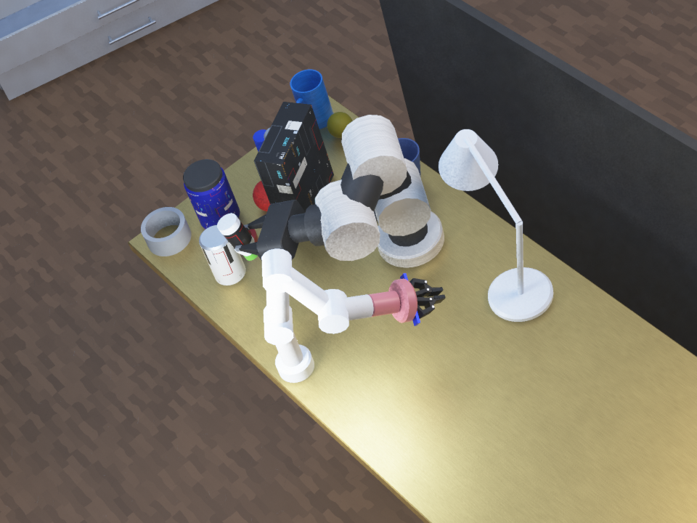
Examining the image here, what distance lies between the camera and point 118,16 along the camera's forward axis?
4536 mm

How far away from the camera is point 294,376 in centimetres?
278.2

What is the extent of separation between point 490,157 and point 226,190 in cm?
62.8

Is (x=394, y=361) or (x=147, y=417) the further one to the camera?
(x=147, y=417)

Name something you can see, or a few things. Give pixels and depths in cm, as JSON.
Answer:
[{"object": "can", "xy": [221, 257], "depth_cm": 292.0}, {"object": "mug", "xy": [312, 94], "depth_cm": 314.3}]

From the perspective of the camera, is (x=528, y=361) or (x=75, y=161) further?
(x=75, y=161)

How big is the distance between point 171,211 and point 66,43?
5.380ft

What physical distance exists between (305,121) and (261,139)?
19.8cm

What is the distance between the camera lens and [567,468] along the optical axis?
8.398ft

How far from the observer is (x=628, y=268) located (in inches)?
122.74

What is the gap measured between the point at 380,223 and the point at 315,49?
1.738m

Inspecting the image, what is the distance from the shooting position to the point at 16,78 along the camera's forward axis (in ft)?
14.929

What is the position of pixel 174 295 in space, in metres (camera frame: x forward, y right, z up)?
(3.947, -0.469, -0.091)

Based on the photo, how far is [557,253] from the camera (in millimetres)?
3359

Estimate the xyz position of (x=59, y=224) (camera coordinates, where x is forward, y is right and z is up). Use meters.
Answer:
(4.210, -0.832, 0.105)

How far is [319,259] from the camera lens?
2.985m

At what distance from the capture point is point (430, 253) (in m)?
2.904

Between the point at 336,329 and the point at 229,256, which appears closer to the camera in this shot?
the point at 336,329
